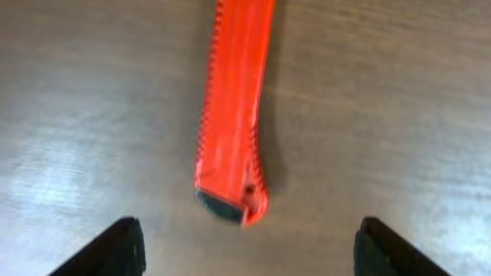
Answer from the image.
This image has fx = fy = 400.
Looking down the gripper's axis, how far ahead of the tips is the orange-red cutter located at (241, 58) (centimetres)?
8.8cm
